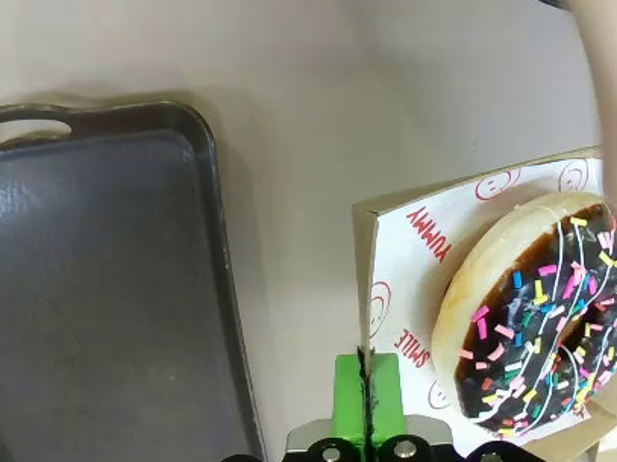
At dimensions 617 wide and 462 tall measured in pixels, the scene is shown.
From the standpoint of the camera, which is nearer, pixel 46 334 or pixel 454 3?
pixel 454 3

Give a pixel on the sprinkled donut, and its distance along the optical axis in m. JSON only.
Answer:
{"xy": [549, 309], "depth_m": 0.149}

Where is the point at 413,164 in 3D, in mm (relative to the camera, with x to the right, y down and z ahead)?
(69, -45, 359)

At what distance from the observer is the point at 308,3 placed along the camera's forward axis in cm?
32.9

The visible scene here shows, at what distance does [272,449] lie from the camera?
431 millimetres

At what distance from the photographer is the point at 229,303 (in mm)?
375

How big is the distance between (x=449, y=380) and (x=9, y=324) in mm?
377

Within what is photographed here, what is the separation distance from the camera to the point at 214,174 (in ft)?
1.097

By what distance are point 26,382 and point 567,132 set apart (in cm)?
47.2

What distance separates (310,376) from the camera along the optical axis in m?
0.409

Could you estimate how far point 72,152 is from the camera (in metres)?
0.357

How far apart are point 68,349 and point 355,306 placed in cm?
22.9

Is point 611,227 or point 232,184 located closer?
point 611,227

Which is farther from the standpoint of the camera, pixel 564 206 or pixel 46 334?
pixel 46 334

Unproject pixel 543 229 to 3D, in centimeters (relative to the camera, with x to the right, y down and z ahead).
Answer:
(6.6, 0.0, 14.5)

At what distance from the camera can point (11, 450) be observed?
0.442 m

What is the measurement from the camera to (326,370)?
40.8 cm

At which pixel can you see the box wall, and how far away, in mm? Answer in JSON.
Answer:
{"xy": [366, 253], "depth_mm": 142}

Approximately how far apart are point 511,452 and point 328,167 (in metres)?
0.279
